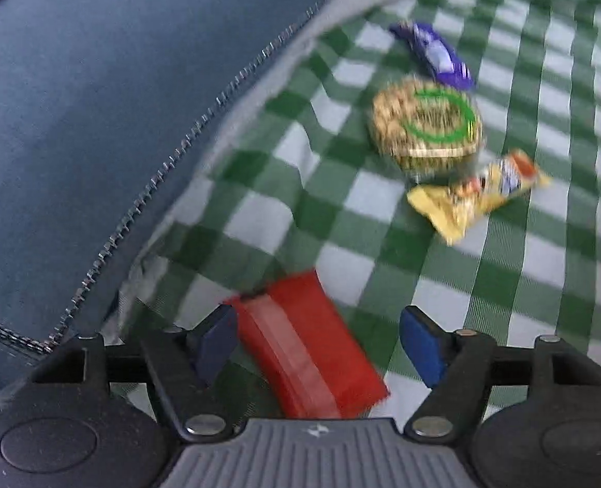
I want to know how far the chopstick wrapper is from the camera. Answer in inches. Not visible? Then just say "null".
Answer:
null
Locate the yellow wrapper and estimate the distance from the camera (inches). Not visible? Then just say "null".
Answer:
<478, 195>, 8 inches
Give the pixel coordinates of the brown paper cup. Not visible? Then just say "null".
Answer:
null
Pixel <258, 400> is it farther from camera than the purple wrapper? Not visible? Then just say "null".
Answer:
No
